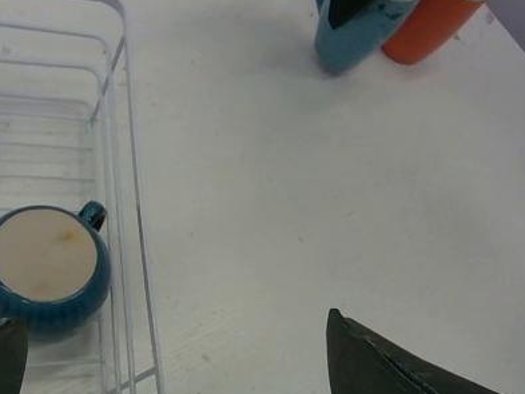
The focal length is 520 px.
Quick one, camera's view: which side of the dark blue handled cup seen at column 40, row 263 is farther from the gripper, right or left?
left
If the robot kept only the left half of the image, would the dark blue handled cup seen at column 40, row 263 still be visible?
yes
